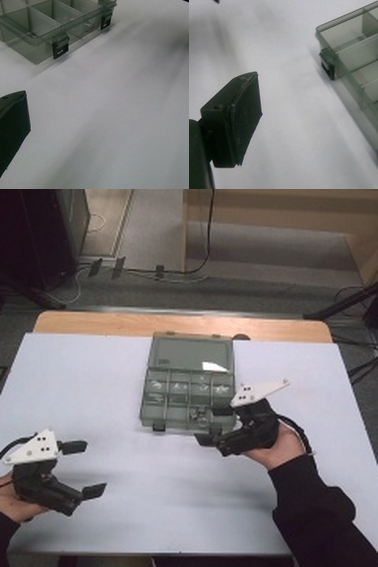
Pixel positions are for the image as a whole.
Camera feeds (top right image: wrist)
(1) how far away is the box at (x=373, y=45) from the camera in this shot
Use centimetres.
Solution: 19.8
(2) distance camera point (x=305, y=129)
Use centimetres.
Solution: 20.1
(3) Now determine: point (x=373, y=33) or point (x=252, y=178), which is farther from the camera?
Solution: point (x=373, y=33)
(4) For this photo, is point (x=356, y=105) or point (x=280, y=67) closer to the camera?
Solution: point (x=356, y=105)
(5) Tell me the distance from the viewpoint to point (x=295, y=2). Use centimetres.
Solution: 33.9
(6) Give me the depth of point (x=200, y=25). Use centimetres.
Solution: 37.3
